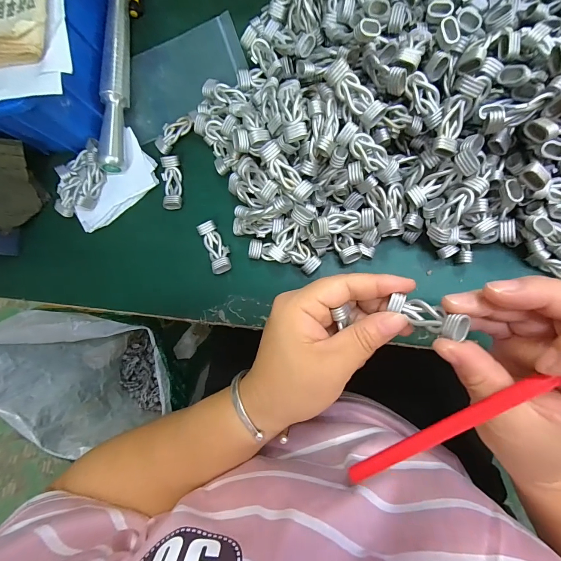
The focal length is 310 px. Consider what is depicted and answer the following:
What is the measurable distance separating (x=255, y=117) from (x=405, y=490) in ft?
0.917

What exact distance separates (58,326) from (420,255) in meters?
0.490

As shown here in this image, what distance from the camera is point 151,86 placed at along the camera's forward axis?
28.3 centimetres

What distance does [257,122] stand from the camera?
222mm

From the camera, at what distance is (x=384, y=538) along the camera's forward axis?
0.192 m

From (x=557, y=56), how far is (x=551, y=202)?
0.082 m

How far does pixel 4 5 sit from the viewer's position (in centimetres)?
19.5

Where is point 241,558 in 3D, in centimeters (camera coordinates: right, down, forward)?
(-1.9, 13.4, 15.1)

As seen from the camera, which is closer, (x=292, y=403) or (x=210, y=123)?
(x=292, y=403)

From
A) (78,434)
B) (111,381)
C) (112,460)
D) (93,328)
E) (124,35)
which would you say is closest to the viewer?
(112,460)

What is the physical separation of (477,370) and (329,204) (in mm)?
147

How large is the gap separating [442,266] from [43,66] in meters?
0.301

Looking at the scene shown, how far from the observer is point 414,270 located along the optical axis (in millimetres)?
244

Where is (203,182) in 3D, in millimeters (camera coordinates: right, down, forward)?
(-66, -83, 266)

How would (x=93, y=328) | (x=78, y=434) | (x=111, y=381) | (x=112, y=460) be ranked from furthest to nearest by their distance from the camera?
1. (x=111, y=381)
2. (x=78, y=434)
3. (x=93, y=328)
4. (x=112, y=460)

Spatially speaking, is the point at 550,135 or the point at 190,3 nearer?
the point at 550,135

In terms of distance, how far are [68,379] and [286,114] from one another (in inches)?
22.63

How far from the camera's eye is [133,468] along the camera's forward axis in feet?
0.736

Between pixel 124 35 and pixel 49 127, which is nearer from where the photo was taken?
pixel 49 127

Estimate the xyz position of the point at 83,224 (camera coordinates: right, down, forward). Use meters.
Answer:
(-0.173, -0.050, 0.275)

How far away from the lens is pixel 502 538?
0.176 m

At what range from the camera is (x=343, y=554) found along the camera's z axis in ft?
0.581

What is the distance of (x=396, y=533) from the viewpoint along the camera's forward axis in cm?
19.2
